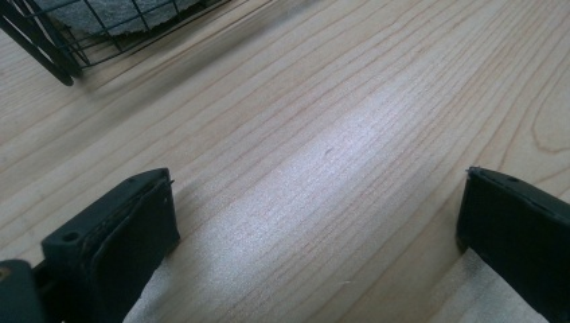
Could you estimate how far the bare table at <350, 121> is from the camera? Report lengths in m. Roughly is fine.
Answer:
Roughly 0.11 metres from the viewpoint.
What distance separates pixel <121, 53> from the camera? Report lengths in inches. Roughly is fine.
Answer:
The camera is 5 inches from pixel <121, 53>.
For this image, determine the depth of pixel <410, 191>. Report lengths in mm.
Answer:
Close to 102 millimetres.
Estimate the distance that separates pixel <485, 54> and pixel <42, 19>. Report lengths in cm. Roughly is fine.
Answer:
18 centimetres
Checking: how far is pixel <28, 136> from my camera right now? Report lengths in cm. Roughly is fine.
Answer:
Maybe 11 centimetres.
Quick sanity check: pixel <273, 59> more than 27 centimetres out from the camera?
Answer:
no
